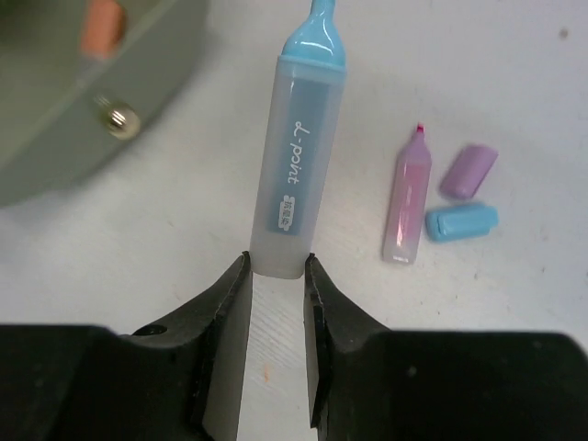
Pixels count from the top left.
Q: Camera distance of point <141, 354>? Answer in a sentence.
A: It's about 43 mm away.
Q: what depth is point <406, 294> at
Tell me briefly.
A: About 265 mm from the camera.
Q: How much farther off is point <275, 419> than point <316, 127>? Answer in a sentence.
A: The gap is 148 mm.
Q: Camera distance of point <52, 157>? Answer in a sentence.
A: It's 226 mm away.
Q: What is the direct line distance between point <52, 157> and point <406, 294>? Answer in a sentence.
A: It's about 257 mm.
